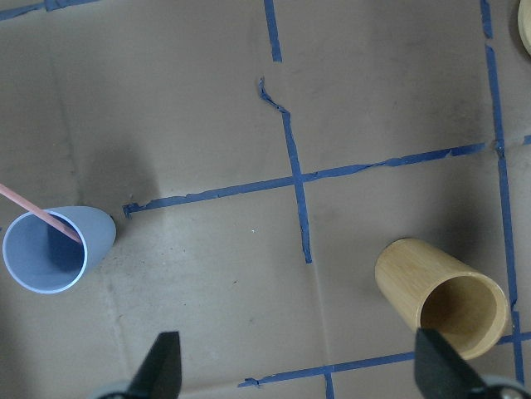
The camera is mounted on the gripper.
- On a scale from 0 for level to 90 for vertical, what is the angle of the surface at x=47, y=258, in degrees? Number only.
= 84
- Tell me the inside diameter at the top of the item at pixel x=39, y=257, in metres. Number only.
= 0.07
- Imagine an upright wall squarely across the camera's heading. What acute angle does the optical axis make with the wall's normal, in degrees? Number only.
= 82
